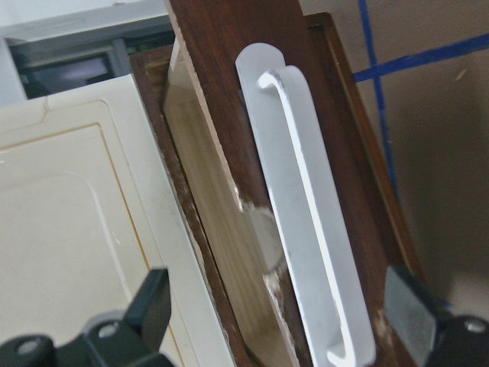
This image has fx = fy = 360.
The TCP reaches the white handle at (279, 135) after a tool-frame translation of 0 cm to the right, 6 cm up and 1 cm forward.
